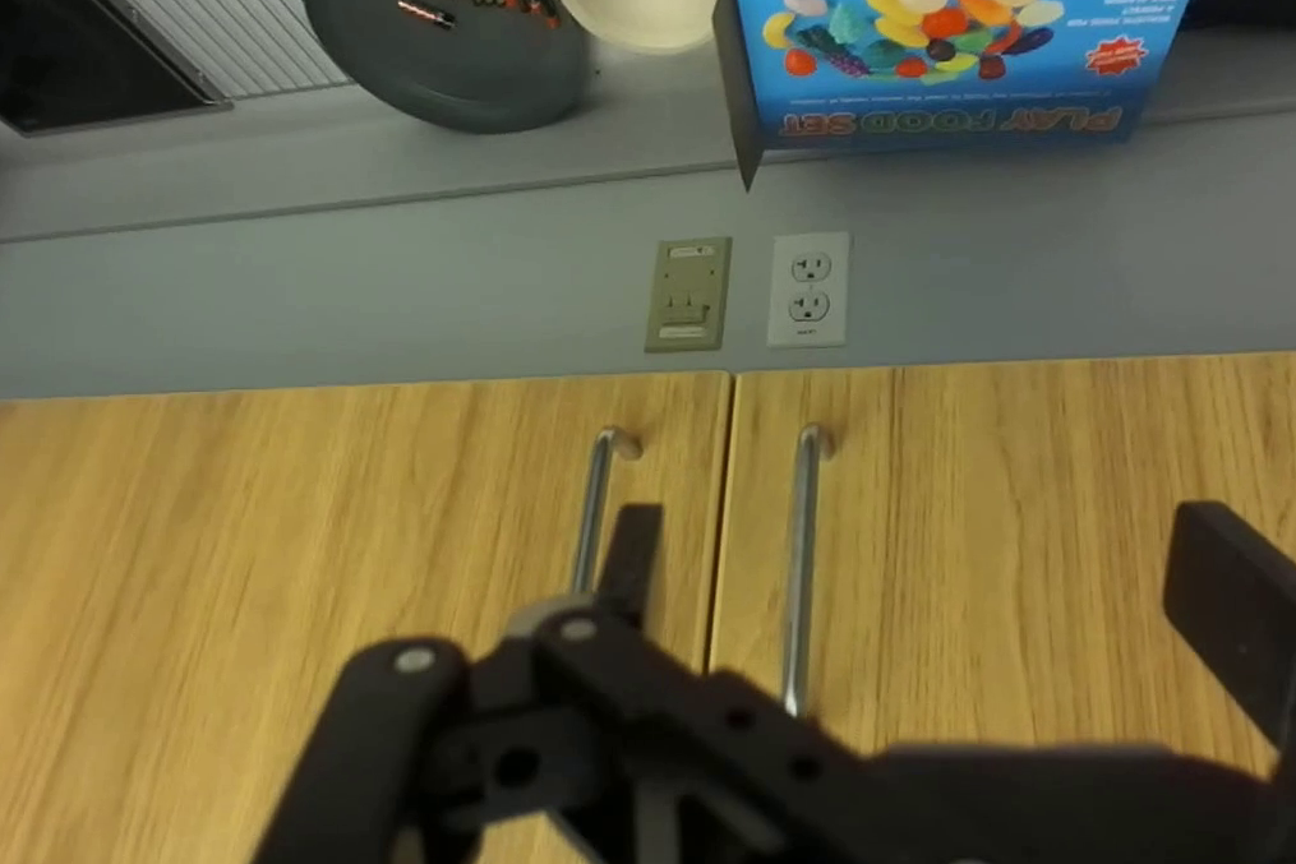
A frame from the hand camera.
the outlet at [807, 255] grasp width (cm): 6.5
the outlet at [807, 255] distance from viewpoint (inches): 31.9
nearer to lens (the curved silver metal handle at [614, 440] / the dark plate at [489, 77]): curved silver metal handle
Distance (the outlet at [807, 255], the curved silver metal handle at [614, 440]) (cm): 49.1
